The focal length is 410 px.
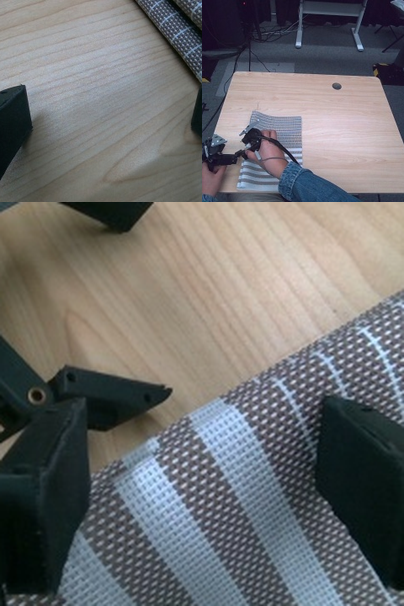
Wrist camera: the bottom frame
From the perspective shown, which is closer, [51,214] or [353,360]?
[353,360]

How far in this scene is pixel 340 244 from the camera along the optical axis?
0.587ft

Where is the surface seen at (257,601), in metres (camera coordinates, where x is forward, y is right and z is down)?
(0.124, 0.016, 0.058)

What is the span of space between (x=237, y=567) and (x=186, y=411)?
0.193 ft

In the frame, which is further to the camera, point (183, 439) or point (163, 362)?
point (163, 362)

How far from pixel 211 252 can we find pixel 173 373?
60 mm

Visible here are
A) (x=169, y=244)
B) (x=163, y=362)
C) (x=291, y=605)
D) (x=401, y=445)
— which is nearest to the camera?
(x=401, y=445)

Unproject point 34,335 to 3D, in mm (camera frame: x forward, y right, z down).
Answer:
(168, -71, -29)

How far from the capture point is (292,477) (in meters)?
0.102

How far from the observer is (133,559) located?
10.8 cm

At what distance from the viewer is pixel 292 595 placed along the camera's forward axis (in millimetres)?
128

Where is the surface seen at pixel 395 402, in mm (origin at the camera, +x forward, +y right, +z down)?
(114, 51, -1)

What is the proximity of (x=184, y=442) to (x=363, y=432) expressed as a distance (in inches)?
1.81

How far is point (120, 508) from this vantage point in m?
0.094

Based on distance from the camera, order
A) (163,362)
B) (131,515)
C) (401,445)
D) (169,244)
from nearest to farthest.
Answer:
(401,445) < (131,515) < (163,362) < (169,244)

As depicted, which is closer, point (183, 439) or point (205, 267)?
point (183, 439)

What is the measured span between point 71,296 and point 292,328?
0.095m

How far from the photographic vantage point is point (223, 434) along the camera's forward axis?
0.112 m

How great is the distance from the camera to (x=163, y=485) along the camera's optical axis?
0.109 metres

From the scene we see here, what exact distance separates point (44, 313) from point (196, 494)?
11.1cm

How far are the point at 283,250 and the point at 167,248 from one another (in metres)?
0.050

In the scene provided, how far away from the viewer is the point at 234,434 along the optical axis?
112 millimetres

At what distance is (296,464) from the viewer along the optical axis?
0.101 meters
